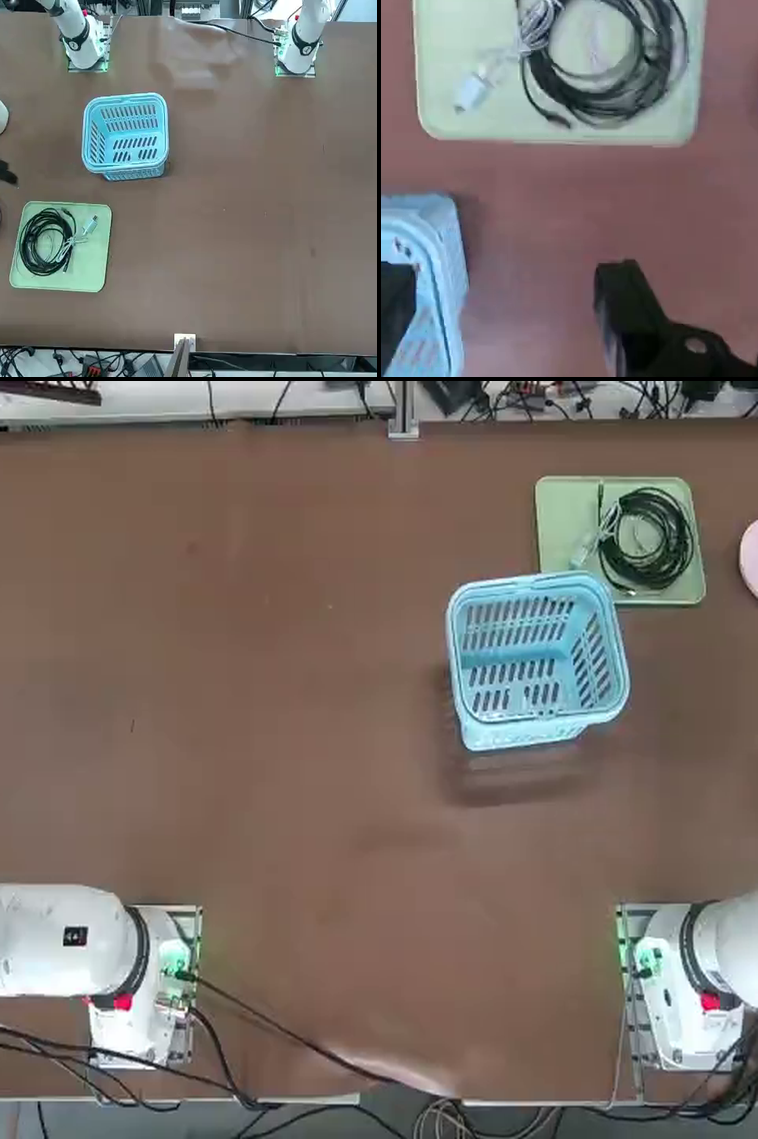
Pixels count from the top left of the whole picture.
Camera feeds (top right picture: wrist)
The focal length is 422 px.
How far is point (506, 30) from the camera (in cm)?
56.5
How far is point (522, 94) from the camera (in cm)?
58.0
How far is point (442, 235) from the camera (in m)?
0.521
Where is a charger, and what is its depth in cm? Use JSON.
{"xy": [474, 89], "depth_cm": 58.5}
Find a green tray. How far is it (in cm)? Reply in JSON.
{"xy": [445, 24], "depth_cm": 57.1}
